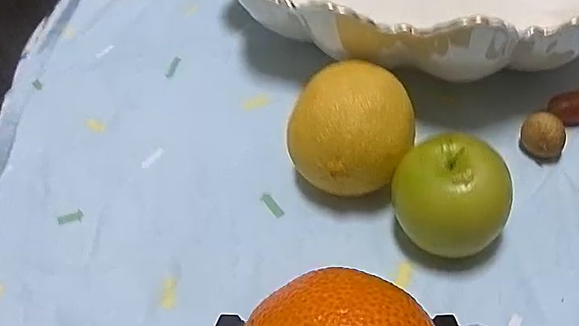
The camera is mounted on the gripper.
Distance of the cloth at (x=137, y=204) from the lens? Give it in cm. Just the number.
22.4
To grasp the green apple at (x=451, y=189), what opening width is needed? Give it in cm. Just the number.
4.6
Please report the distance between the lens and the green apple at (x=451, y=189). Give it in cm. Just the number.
17.6
